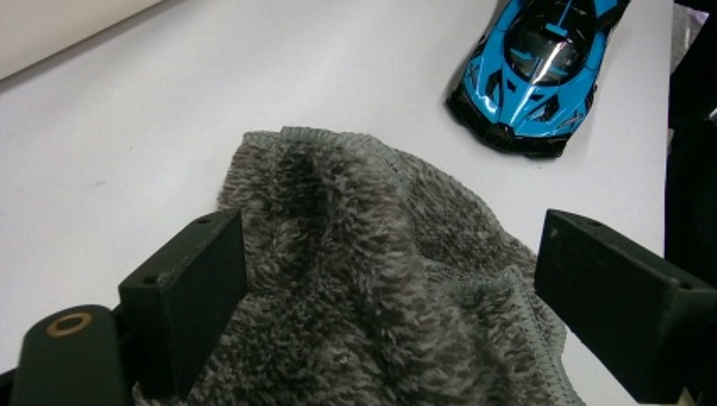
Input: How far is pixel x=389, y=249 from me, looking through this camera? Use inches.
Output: 3.6 inches
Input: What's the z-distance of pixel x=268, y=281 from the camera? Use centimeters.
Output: 12.1 centimeters
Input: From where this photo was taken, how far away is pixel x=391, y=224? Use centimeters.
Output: 9.4 centimeters
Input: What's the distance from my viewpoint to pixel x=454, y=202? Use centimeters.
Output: 15.1 centimeters
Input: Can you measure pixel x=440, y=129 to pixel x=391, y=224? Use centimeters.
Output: 12.1 centimeters
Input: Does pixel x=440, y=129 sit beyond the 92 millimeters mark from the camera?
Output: Yes
